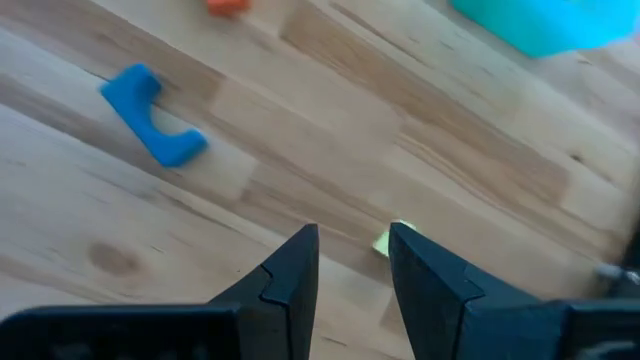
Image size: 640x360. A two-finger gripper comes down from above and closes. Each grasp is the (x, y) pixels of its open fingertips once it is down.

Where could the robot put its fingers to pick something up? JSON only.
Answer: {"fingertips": [[129, 145], [172, 114]]}

